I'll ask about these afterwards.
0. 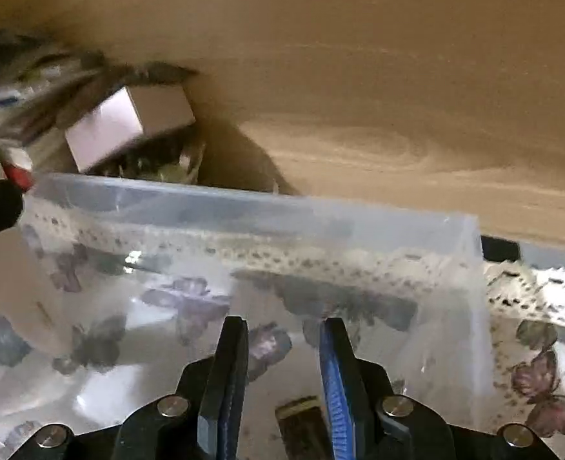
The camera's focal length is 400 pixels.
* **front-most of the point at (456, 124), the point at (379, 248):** the point at (379, 248)
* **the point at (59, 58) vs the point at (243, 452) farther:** the point at (59, 58)
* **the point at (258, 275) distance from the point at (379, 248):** 8.0 centimetres
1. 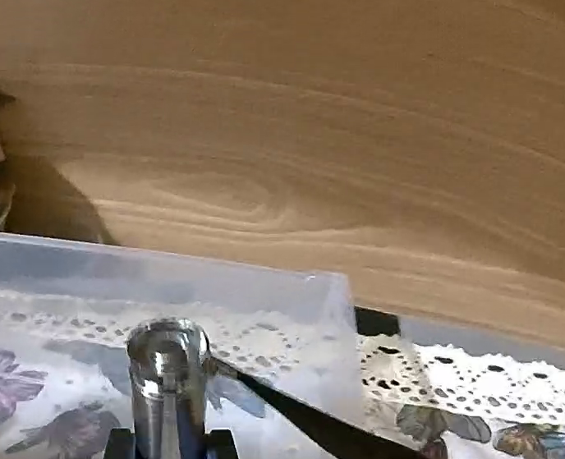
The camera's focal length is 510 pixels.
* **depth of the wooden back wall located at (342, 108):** 27.6 centimetres
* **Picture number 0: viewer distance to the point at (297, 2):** 22.8 centimetres
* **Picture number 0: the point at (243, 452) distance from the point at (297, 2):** 26.2 centimetres
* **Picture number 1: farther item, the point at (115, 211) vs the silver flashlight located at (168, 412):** the point at (115, 211)
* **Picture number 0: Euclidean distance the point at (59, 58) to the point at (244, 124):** 17.8 centimetres
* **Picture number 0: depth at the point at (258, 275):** 25.1 centimetres
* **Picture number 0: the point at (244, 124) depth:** 30.2 centimetres
